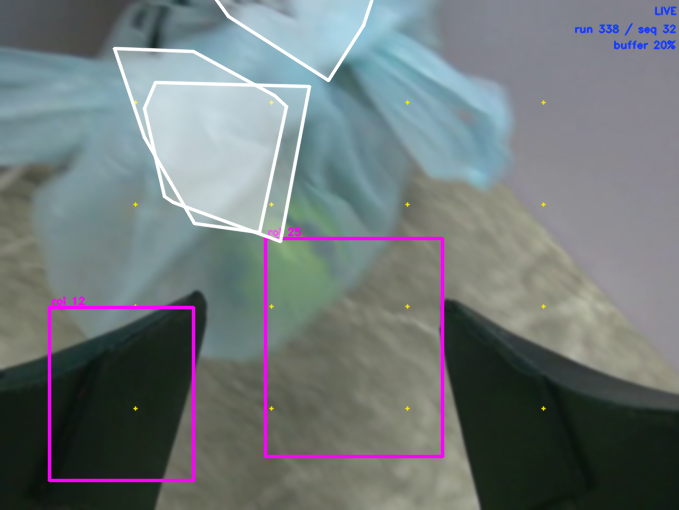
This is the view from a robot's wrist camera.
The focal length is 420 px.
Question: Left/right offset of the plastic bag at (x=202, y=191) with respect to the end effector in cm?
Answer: 5.4 centimetres left

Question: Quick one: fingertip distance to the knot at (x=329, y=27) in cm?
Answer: 12.0 centimetres

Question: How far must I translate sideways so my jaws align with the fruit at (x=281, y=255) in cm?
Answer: 2.6 centimetres left

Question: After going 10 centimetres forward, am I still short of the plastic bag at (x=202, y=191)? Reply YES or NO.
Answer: NO

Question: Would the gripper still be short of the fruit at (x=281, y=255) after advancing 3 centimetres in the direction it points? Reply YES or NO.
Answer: YES

